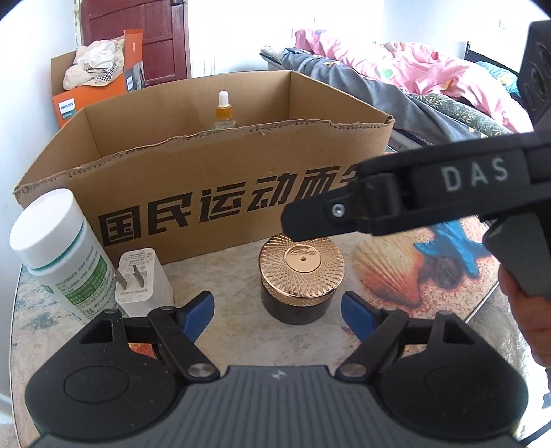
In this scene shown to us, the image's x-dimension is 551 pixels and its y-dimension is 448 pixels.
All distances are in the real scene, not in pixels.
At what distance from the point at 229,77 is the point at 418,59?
3.675ft

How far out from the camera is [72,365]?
4.9cm

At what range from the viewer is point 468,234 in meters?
0.258

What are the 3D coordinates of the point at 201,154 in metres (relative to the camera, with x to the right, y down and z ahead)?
(-0.047, -0.052, 0.152)

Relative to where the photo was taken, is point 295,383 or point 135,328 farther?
point 135,328

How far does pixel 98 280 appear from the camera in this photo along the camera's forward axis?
0.414 feet

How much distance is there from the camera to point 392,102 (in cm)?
47.0

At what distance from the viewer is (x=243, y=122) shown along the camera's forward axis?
1.162 feet

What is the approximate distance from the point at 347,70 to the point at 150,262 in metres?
0.739

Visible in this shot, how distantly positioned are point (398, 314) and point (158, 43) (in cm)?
205.0

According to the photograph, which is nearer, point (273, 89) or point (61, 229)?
point (61, 229)

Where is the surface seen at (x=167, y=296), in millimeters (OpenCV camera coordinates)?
(-78, 43, 169)

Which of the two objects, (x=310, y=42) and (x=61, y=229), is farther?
(x=310, y=42)

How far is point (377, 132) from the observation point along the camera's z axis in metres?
0.188

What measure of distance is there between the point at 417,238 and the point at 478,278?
87 millimetres

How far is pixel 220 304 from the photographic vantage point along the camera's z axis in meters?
0.189

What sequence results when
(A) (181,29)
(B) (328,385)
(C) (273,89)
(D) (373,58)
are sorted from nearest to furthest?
(B) (328,385), (C) (273,89), (D) (373,58), (A) (181,29)

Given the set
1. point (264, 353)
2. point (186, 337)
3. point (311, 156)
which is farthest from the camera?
point (311, 156)

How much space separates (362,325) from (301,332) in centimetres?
7.7

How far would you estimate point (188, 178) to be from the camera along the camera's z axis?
160mm

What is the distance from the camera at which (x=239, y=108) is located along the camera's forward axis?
33.6cm

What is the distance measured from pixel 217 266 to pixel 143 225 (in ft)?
0.236

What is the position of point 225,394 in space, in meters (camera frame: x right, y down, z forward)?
(-0.012, 0.037, 0.051)
